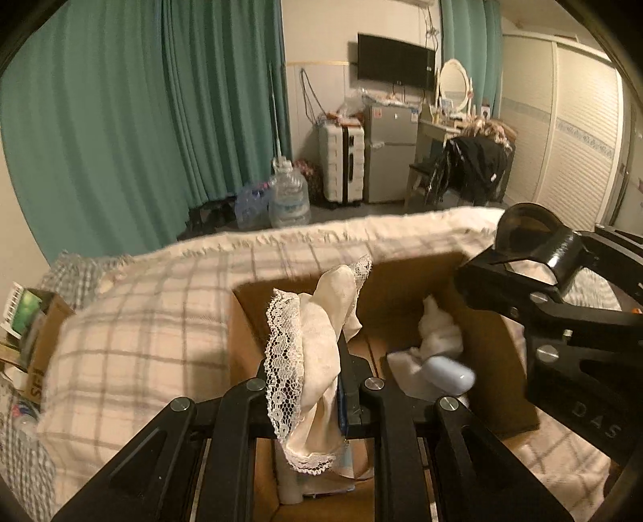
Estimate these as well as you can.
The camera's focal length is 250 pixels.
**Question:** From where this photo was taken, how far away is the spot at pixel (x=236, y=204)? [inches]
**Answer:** around 66.2 in

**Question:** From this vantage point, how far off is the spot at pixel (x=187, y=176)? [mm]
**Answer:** around 1806 mm

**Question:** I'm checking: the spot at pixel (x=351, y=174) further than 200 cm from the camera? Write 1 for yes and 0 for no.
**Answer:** 0

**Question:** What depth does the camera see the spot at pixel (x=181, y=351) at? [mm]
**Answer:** around 224 mm

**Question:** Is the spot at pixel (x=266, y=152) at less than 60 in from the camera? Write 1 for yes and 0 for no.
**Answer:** 0

